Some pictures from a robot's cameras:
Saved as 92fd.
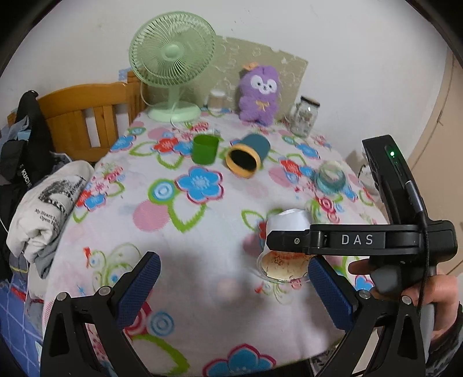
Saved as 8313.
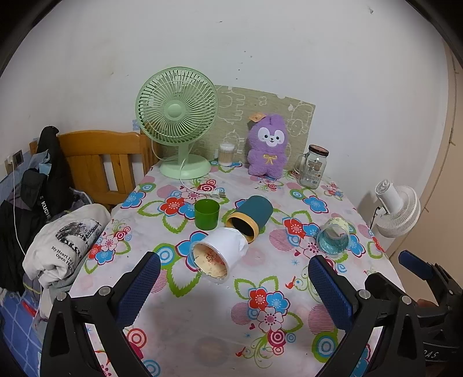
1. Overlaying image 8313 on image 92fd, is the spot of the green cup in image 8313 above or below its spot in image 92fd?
below
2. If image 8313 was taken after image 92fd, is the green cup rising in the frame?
no
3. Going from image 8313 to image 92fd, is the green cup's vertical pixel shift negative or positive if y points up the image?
positive
